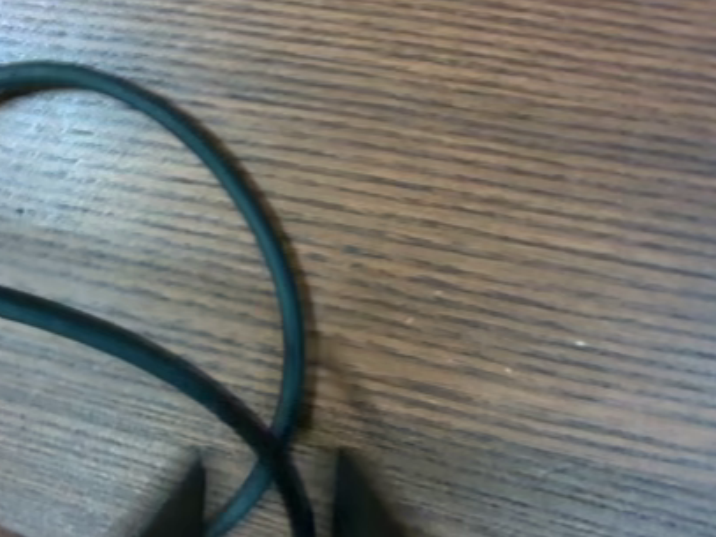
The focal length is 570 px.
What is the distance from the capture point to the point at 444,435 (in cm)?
11.0

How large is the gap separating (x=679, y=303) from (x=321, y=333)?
6.2 cm

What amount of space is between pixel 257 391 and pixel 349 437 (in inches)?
0.77

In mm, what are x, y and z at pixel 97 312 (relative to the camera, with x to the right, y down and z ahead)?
(-53, 9, 109)

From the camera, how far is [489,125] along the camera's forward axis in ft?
0.340

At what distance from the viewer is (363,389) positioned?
109mm

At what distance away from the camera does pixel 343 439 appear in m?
0.110

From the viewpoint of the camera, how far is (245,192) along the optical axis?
10.4 cm

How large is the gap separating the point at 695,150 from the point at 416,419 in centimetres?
6.6

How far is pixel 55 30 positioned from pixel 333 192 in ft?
0.208

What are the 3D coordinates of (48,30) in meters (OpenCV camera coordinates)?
(-0.061, -0.047, 0.104)

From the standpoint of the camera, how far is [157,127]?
105 mm

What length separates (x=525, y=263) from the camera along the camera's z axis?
10.6 centimetres

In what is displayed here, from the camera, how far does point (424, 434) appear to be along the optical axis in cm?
11.0

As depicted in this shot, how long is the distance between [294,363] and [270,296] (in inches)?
0.53

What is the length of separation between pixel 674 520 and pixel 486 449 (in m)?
0.034

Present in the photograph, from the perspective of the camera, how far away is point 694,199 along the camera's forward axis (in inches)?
4.09

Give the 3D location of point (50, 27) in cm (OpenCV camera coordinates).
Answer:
(-6.0, -4.8, 10.4)
